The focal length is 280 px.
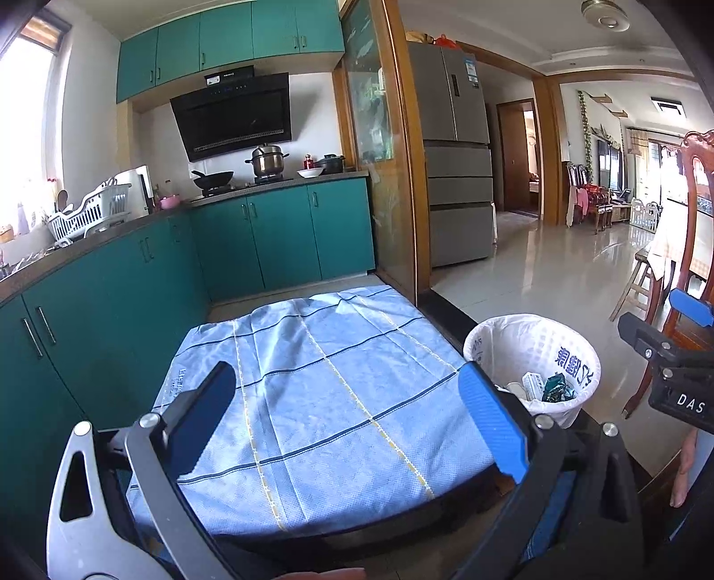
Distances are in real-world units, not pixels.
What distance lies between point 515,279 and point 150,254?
231.0 cm

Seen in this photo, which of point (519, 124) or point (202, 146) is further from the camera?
point (519, 124)

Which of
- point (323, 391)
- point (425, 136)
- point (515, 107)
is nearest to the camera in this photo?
point (323, 391)

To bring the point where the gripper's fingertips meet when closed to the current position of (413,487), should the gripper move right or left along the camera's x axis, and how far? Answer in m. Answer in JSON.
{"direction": "right", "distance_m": 0.073}

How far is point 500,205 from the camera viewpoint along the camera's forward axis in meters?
4.371

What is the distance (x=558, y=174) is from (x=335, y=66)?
11.526 ft

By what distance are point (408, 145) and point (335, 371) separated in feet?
4.027

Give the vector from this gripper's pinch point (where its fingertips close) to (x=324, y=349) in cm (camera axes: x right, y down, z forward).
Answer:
(-4.1, 8.1, 37.5)

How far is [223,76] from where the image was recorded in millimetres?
1485

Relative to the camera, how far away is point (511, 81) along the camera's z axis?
2.959 m

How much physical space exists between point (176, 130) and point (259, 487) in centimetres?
262.3

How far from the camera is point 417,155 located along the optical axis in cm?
146.0

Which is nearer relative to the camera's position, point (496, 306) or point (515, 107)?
point (496, 306)

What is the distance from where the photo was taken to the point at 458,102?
163.0 cm

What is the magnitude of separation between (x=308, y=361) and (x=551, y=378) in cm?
47.2

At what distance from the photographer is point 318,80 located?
6.410 ft

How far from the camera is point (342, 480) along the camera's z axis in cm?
25.5

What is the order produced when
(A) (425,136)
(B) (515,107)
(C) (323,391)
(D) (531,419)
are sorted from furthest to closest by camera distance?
(B) (515,107) > (A) (425,136) > (C) (323,391) > (D) (531,419)

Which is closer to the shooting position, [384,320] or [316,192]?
[384,320]

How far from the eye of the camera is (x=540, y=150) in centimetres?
313.6

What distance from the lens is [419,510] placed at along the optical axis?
0.223 metres

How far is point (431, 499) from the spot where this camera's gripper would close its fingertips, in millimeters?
236

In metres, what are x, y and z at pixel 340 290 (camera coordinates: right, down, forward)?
(-0.046, 0.019, 1.942)

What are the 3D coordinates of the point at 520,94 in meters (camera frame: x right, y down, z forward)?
(2.899, -3.207, 3.007)

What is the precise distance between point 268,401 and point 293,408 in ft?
0.137

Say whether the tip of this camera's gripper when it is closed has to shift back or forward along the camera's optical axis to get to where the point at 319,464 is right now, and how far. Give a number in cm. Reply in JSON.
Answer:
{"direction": "forward", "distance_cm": 14.7}

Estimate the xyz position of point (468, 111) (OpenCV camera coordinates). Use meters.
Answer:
(0.958, -1.383, 1.672)
